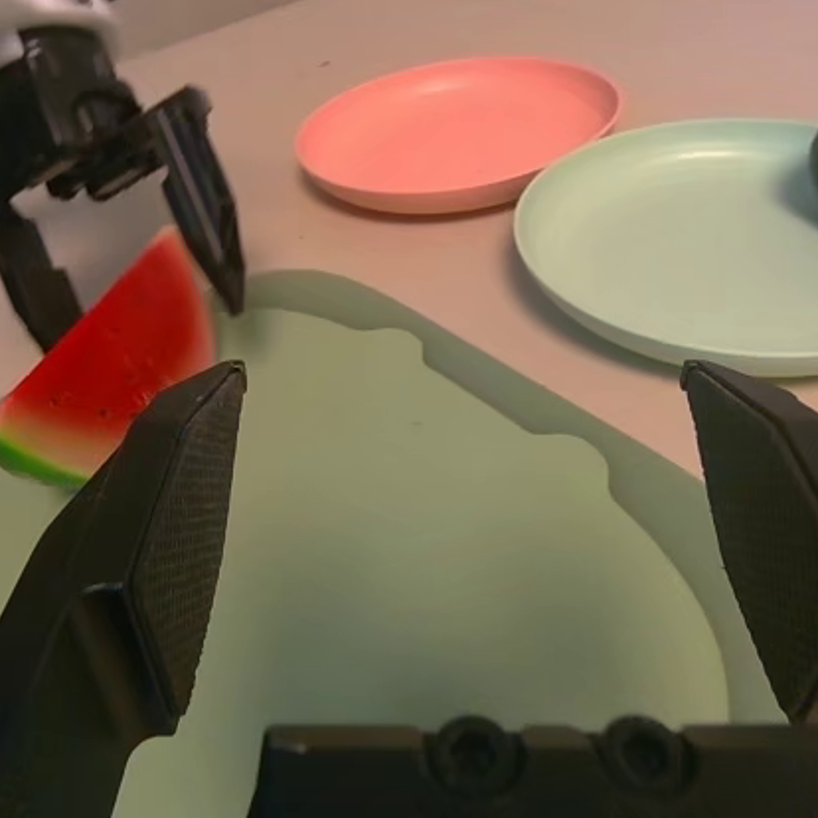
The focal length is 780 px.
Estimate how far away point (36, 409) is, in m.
0.267
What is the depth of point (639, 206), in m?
0.383
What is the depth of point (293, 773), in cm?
6.1
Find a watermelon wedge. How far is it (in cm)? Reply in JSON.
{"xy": [147, 334], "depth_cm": 30.2}
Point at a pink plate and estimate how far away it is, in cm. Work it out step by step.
Location: (437, 137)
Edge pixels: (299, 156), (617, 116)
Apparent size = √((617 - 299)² + (156 - 116)²) = 321 px
Real size ≈ 18.4 cm
Distance = focal length · real size / apparent size = 780 · 18.4 / 321 = 44.7 cm
